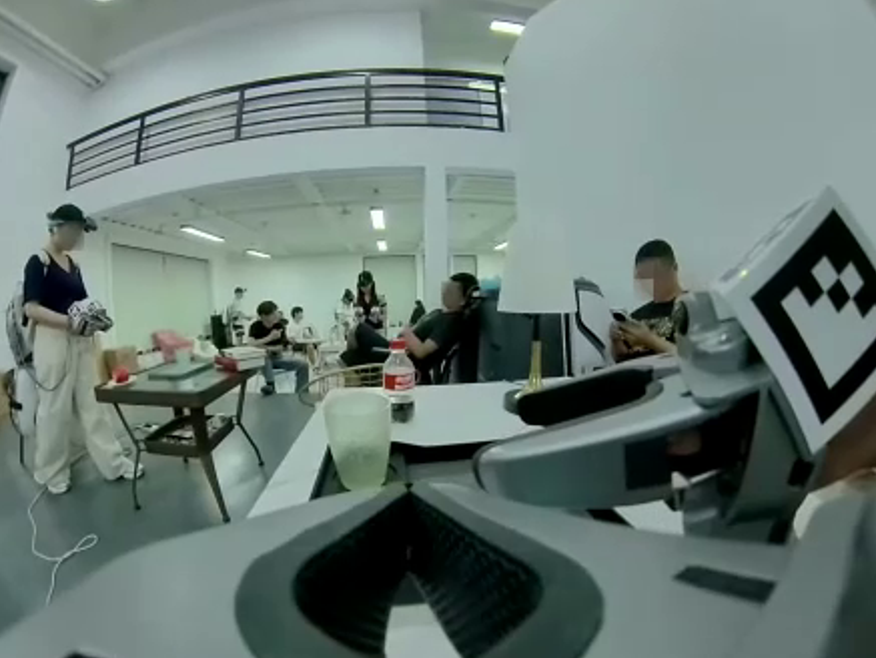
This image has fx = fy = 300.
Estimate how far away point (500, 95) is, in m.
2.98
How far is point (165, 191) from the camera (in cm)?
290.2
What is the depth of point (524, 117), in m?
2.55
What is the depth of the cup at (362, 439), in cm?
33.9
